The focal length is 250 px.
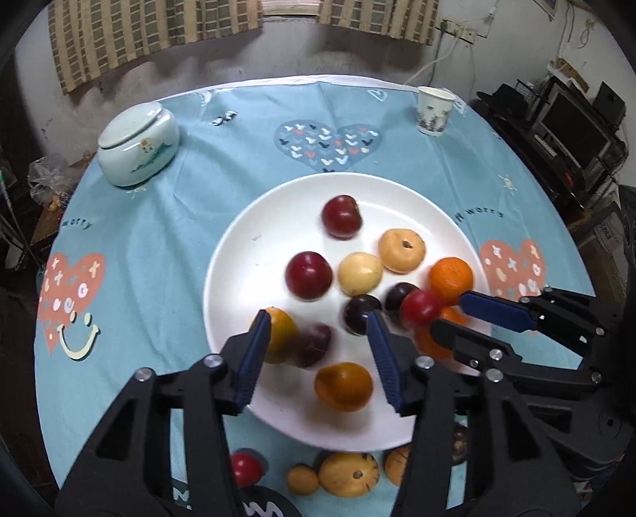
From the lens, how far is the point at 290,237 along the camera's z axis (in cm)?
23.6

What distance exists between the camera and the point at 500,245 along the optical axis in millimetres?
261

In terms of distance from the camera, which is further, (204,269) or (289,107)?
(289,107)

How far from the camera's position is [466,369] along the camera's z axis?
0.539 feet

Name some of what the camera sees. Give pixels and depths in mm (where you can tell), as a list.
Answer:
- paper cup [433,111]: 337 mm
- red tomato [247,469]
- lidded ceramic jar [137,149]: 227 mm
- white plate [239,247]: 211 mm
- dark plum [314,344]: 167 mm

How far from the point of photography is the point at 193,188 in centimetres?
26.6

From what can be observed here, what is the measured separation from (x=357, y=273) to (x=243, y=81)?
0.513 metres

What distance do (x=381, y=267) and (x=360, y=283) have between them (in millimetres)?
23

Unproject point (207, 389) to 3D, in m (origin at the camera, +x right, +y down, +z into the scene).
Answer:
(-0.034, 0.042, 0.061)

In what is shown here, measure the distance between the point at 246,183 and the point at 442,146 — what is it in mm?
328

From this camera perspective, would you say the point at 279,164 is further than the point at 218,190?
Yes

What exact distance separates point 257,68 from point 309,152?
0.762 metres

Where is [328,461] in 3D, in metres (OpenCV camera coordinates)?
(0.008, 0.156, 0.131)

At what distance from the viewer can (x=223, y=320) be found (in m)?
0.176

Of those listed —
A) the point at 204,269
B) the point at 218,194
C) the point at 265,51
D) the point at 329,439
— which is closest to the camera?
the point at 329,439

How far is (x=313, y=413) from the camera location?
155mm

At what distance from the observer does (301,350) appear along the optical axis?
0.167 meters

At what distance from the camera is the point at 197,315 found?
19.4 centimetres
